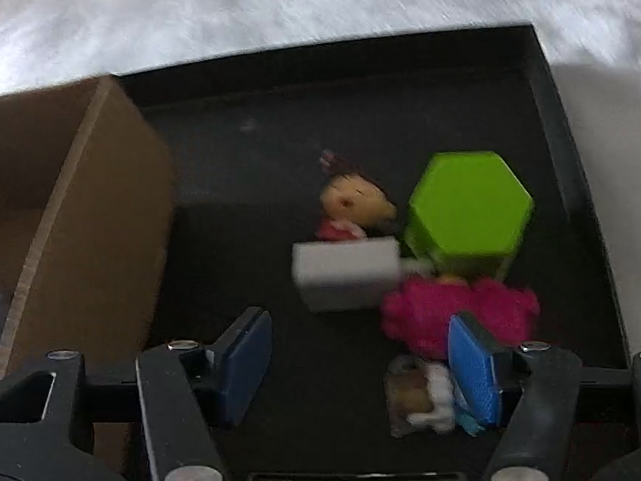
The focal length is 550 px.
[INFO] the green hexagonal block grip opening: 5.0 cm
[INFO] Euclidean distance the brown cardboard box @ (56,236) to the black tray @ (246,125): 18.0 cm
